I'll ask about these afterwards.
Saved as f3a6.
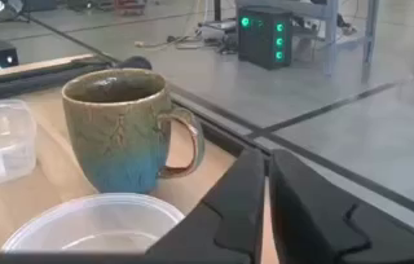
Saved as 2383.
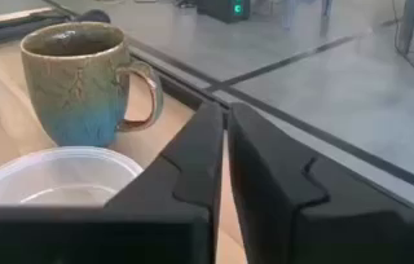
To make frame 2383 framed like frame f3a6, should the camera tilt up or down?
Up
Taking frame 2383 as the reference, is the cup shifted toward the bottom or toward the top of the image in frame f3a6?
Toward the bottom
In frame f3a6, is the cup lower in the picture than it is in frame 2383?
Yes
